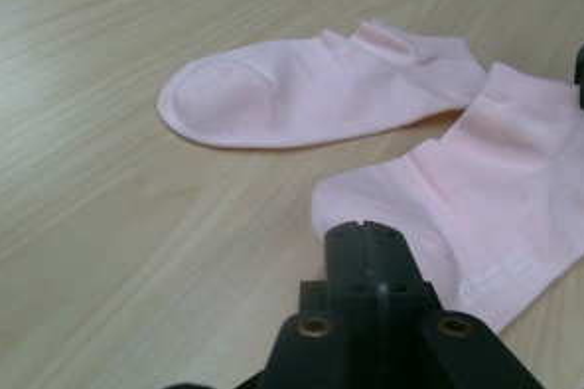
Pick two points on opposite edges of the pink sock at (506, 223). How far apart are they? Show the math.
Real span ≈ 7.9 cm
Edges: (446, 133), (547, 284)
Span in pixels = sqrt((547 - 446)^2 + (284 - 133)^2) = 182 px
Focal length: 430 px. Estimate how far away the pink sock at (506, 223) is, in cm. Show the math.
Distance from the camera = focal length * real span / span in pixels = 430 * 7.9 / 182 = 18.7 cm
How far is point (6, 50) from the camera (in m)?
0.207
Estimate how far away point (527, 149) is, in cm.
18.7
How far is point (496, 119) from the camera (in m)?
0.185
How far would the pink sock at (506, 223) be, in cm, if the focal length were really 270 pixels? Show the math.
Distance from the camera = focal length * real span / span in pixels = 270 * 7.9 / 182 = 11.7 cm
